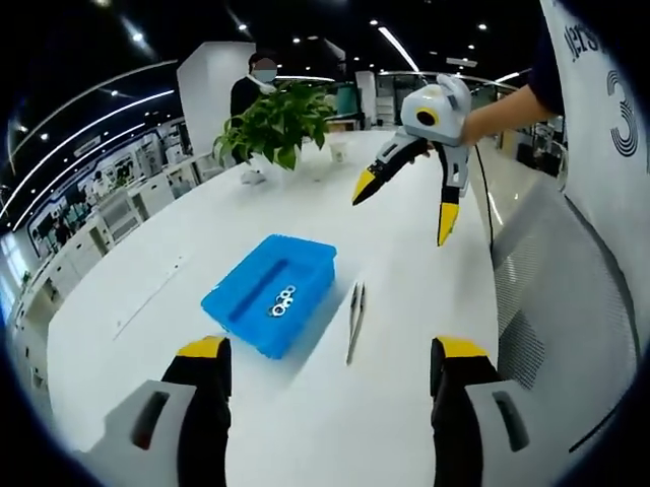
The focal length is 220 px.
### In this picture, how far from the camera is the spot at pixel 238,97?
around 1123 millimetres

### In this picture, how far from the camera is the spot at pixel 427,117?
around 189 millimetres

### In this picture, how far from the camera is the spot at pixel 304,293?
around 244 millimetres

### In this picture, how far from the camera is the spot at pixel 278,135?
around 544 millimetres

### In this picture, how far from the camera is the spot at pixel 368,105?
around 5257 millimetres

